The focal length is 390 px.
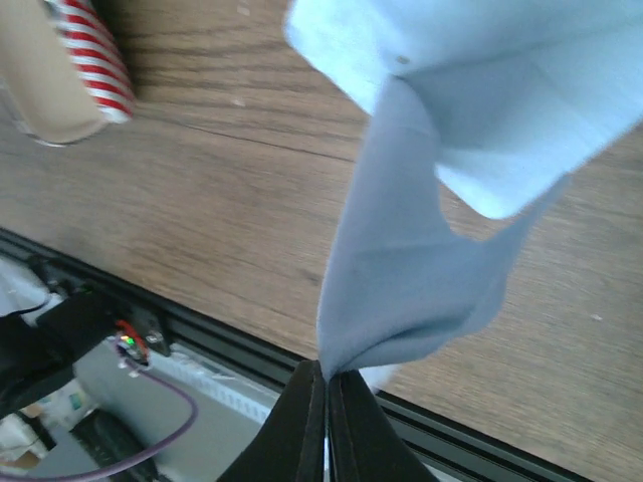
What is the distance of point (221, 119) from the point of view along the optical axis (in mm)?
238

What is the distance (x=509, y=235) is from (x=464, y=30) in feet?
0.301

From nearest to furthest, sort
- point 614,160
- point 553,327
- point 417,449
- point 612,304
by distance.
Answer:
point 614,160 < point 612,304 < point 553,327 < point 417,449

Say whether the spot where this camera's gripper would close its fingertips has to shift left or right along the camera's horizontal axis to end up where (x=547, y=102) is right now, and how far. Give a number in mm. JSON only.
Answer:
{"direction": "right", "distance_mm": 88}

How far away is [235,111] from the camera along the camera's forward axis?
0.755 ft

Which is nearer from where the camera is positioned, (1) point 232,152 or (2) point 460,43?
(2) point 460,43

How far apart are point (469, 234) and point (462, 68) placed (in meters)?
0.079

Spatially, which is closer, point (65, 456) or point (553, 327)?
point (553, 327)

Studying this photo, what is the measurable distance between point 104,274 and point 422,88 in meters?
0.395

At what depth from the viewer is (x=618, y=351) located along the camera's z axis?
0.190 m

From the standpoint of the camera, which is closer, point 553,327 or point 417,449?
point 553,327

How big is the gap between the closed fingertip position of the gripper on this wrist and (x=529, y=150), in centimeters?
13.3

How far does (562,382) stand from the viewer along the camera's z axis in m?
0.214

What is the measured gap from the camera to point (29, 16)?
0.777ft

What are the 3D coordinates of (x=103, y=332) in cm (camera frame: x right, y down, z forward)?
(-23.7, 10.1, 42.7)

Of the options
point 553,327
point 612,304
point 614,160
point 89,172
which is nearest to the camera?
point 614,160

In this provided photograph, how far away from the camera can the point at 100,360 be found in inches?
23.03

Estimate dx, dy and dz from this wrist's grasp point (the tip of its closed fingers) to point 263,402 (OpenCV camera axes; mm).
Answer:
(-57, 126, 293)

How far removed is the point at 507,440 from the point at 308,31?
0.275m

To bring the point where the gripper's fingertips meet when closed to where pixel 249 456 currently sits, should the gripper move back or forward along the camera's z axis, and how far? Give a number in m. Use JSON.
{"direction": "back", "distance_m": 0.040}

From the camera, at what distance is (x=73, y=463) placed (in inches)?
42.51

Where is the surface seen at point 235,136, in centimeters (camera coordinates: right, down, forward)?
(-5.1, -6.4, 23.9)

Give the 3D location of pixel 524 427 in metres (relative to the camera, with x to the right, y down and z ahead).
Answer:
(0.129, 0.117, 0.244)

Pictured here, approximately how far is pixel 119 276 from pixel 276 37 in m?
0.323

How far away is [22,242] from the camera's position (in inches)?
19.64

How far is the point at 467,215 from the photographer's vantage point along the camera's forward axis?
0.193m

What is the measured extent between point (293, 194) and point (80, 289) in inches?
13.08
